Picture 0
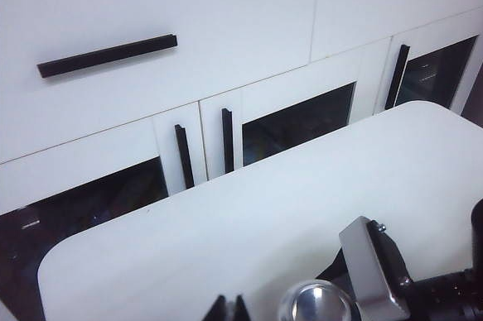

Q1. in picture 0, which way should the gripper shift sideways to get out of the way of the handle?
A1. right

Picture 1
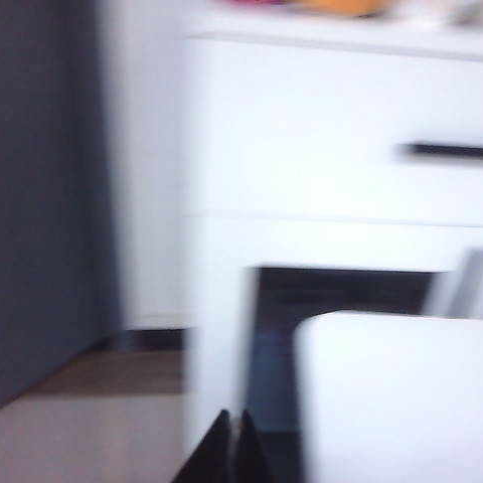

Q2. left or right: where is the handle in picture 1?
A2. right

